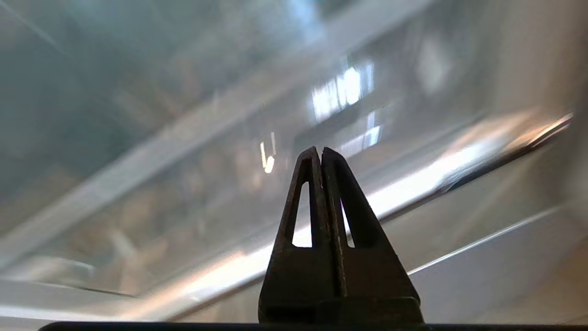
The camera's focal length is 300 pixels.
Q1. Where along the depth axis is the surface at (x=229, y=130), counting from the camera? Give it in cm. Leave out the unit.
A1. 25

Q2. Is the camera closer to the surface at (x=169, y=254) than to the surface at (x=149, y=187)? Reply YES or NO.
A2. NO

Q3. Give the depth of the surface at (x=210, y=203) relative to the camera. Give it in cm. Leave out the unit.
A3. 30

